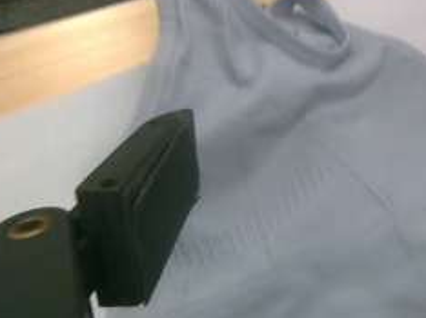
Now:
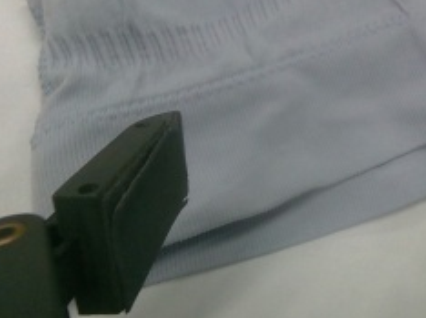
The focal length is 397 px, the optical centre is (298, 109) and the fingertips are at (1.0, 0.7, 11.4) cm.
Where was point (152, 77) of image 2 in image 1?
[195, 284]
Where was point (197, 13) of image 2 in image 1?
[228, 221]
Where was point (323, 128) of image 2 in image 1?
[327, 315]
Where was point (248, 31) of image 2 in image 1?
[268, 236]
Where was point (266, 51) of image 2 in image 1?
[282, 254]
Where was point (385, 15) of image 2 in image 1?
[375, 215]
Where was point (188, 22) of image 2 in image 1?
[221, 230]
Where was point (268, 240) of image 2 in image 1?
out of view
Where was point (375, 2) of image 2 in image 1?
[367, 204]
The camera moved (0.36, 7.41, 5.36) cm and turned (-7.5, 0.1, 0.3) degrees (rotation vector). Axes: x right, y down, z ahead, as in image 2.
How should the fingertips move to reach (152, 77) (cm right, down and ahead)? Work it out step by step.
In image 1: (195, 284)
Lens distortion: small
Without the rotation = (195, 284) rotated by (7.5, -0.1, -0.3) degrees = (200, 226)
Disparity in y = 226 - 77 = 149 px
Pixels from centre = 226 - 109 = 117 px
Depth = (focal length * move down - pixels from centre * move ahead) / disparity = (397 * 7.41 - 117 * 5.36) / 149 = (2941.77 - 627.12) / 149 = 2314.65 / 149 = 15.5 cm
Right of the camera = (x - centre x) * depth / focal length = (152 - 298) * 15.5 / 397 = -5.7 cm
Down from the camera = (y - centre y) * depth / focal length = (77 - 109) * 15.5 / 397 = -1.2 cm
Offset = (right, down, depth) - fingertips = (-5.7, -1.2, 15.5) - (1.0, 0.7, 11.4) = (-6.7, -1.9, 4.1) cm
Between the fingers? no
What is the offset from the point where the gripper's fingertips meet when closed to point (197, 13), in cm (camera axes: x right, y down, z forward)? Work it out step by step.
In image 1: (228, 221)
Lens distortion: small
Without the rotation = (228, 221) rotated by (7.5, -0.1, -0.3) degrees = (230, 167)
Disparity in y = 167 - 13 = 154 px
Pixels from centre = 167 - 109 = 58 px
Depth = (focal length * move down - pixels from centre * move ahead) / disparity = (397 * 7.41 - 58 * 5.36) / 154 = (2941.77 - 310.88) / 154 = 2630.89 / 154 = 17.1 cm
Right of the camera = (x - centre x) * depth / focal length = (197 - 298) * 17.1 / 397 = -4.4 cm
Down from the camera = (y - centre y) * depth / focal length = (13 - 109) * 17.1 / 397 = -4.1 cm
Offset = (right, down, depth) - fingertips = (-4.4, -4.1, 17.1) - (1.0, 0.7, 11.4) = (-5.4, -4.8, 5.7) cm
Between the fingers? no
